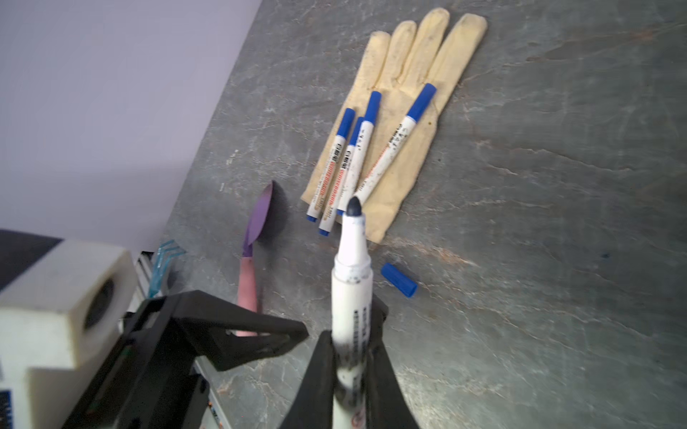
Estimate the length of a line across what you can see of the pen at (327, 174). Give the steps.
Real size ≈ 13.7 cm
Endpoints: (311, 220), (352, 109)
Size in the image = √((352 − 311)² + (220 − 109)²) = 118 px
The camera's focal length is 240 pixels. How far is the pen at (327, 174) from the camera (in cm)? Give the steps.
Distance from the camera = focal length × real size ÷ size in the image = 240 × 13.7 ÷ 118 = 27.9 cm
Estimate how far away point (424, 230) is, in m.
0.230
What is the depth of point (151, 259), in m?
0.569
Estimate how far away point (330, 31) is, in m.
0.383
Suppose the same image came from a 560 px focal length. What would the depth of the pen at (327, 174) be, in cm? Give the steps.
Distance from the camera = focal length × real size ÷ size in the image = 560 × 13.7 ÷ 118 = 65.0 cm
